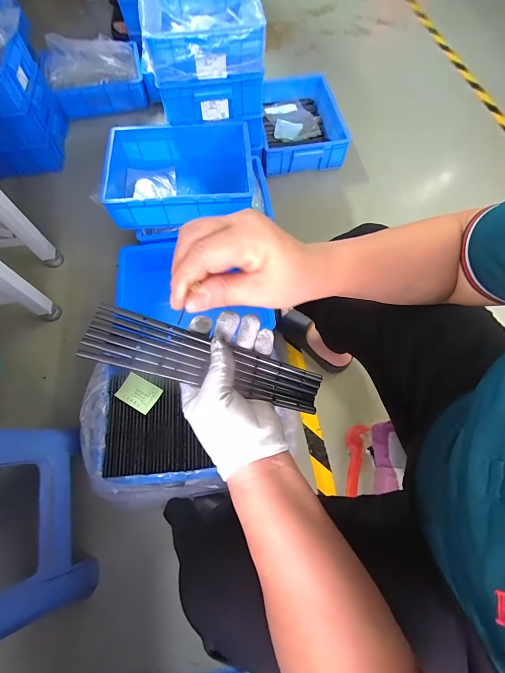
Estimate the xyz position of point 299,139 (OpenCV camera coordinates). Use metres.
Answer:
(0.183, -0.768, 1.165)

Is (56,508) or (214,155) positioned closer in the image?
(56,508)

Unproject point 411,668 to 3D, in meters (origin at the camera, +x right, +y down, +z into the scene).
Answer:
(0.115, 0.240, 0.216)

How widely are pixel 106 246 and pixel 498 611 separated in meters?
1.15

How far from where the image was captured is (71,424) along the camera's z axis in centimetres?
77.1

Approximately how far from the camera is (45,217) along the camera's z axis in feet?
2.94

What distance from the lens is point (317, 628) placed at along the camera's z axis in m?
0.21

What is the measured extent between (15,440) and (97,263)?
651mm

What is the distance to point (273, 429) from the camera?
0.836 feet

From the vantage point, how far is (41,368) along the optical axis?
0.83m

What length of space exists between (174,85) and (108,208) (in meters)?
0.39

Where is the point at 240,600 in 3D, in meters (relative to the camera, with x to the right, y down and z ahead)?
(-0.011, 0.246, 0.279)

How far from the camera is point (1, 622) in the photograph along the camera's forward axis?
427mm

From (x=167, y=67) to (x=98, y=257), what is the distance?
574mm

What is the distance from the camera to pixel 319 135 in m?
1.14

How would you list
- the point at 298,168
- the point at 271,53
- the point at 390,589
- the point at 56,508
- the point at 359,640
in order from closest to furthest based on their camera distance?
1. the point at 359,640
2. the point at 390,589
3. the point at 56,508
4. the point at 298,168
5. the point at 271,53

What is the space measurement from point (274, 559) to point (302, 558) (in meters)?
0.02

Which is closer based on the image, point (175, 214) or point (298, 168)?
point (175, 214)

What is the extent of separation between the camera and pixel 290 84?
1.19m

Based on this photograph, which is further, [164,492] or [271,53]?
[271,53]

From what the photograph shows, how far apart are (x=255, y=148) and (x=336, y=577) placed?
1.13 m

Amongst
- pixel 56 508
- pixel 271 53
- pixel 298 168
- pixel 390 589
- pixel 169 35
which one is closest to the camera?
pixel 390 589

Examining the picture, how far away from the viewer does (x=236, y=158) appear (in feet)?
3.16
